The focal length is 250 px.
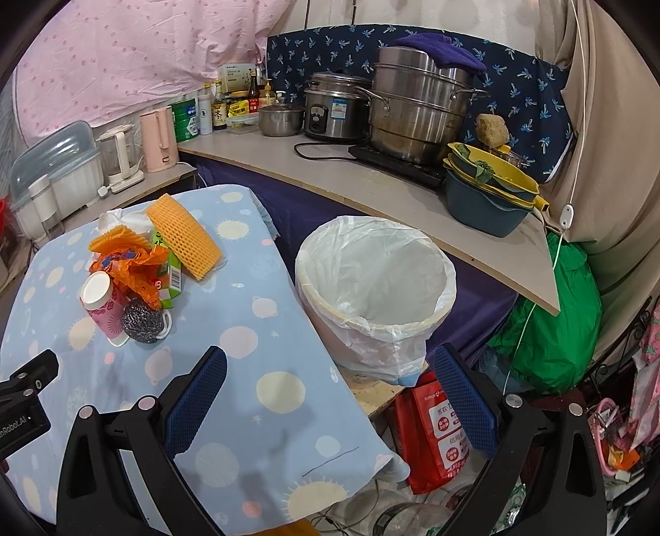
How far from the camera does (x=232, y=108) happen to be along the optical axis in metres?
0.921

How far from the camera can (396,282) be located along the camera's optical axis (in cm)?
50.9

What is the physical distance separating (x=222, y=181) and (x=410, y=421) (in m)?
1.063

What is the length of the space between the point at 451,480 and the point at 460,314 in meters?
0.570

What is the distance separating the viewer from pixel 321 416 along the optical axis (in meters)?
0.243

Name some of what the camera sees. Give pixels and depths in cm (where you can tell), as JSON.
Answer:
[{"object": "cup", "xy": [101, 307]}, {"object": "rice cooker", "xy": [334, 109], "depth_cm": 71.7}, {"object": "curved counter", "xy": [371, 186], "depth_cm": 56.8}, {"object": "white bag", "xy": [375, 289], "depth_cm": 54.0}]

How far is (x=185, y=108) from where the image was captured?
753mm

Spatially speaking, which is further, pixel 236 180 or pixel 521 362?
pixel 236 180

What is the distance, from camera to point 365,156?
0.642 m

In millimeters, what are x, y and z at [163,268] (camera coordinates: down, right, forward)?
(-12, -230, 296)

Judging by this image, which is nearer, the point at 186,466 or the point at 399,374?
the point at 186,466

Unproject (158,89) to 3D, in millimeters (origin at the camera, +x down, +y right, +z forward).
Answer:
(-799, -738, 671)

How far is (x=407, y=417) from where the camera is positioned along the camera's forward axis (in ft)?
2.377

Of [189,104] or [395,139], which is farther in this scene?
[189,104]

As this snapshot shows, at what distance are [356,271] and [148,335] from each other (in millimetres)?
400

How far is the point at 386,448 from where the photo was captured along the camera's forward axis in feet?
0.736

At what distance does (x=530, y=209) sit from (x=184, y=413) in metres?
0.598

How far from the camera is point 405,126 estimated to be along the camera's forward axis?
0.534 m
